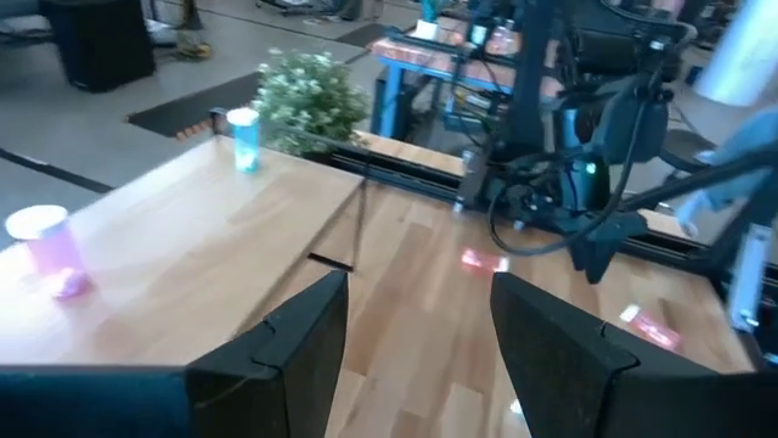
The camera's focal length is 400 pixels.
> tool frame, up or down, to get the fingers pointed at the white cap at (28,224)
down
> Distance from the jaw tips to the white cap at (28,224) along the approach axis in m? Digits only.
0.121
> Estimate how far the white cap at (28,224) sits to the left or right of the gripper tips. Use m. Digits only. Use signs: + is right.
-0.228
